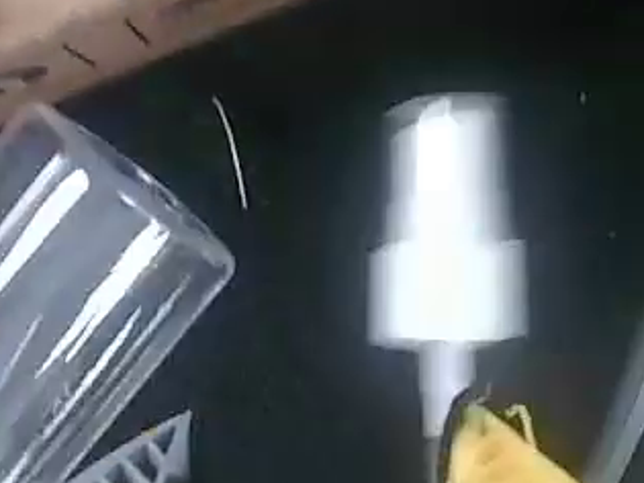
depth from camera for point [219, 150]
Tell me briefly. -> The distance between the lens and point [219, 150] is 179 mm.
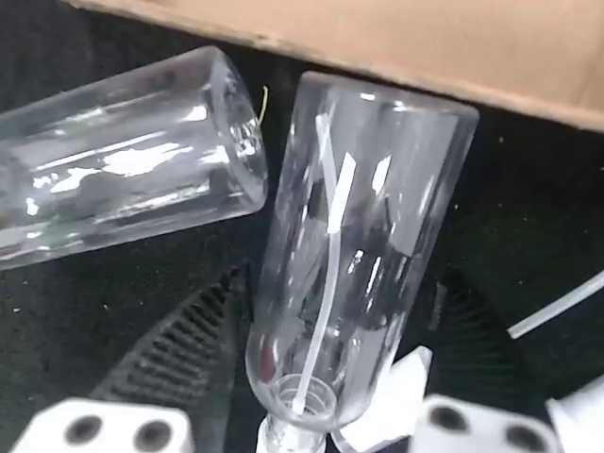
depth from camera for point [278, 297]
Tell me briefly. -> The distance between the lens and point [278, 297] is 106 mm.
